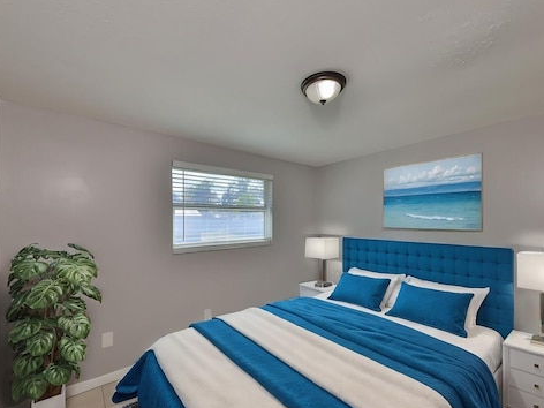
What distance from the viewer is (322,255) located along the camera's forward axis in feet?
12.2

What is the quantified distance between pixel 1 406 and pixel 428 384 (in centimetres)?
289

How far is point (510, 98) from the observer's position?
2.12 metres

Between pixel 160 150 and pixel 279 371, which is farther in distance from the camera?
pixel 160 150

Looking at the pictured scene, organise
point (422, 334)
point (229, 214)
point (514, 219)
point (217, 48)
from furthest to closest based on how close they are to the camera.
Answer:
point (229, 214) → point (514, 219) → point (422, 334) → point (217, 48)

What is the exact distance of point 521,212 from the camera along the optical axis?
250 centimetres

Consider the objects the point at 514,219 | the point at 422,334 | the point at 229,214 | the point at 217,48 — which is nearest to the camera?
the point at 217,48

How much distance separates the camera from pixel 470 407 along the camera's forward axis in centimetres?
150

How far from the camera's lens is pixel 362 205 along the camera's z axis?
3.72m

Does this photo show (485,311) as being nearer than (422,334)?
No

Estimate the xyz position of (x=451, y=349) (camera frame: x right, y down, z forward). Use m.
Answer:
(1.20, 0.98, 1.94)

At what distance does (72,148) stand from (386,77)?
254 centimetres

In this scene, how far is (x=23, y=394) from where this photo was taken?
6.57 ft

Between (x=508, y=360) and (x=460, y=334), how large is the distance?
33 centimetres

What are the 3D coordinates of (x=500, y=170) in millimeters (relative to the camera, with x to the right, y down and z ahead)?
(2065, -307, 2616)

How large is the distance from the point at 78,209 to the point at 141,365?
4.59ft

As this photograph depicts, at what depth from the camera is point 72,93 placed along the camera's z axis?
2.05m

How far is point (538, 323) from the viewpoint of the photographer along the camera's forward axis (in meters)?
2.38

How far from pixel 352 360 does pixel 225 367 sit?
77cm

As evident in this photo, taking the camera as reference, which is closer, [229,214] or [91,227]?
[91,227]

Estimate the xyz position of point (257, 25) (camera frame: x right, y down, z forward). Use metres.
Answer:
(-0.07, -0.81, 1.32)

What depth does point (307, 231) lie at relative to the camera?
434cm

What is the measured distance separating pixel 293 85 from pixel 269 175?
6.54 feet
